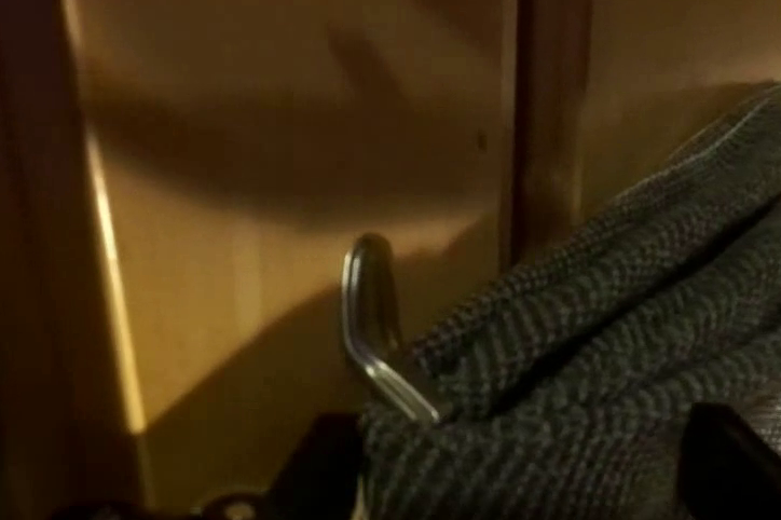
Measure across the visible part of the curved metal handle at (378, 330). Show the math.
True span: about 3.5 cm
Edge pixels: (351, 249), (408, 419)
Span in the image = sqrt((408 - 351)^2 + (419 - 249)^2) = 179 px
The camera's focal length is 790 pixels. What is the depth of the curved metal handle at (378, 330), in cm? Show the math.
Distance = focal length * true span / span in the image = 790 * 3.5 / 179 = 15.4 cm
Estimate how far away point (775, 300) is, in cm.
20.9
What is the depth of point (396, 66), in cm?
15.4
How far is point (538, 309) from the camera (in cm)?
17.9
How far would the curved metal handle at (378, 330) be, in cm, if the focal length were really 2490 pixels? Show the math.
Distance = focal length * true span / span in the image = 2490 * 3.5 / 179 = 48.7 cm
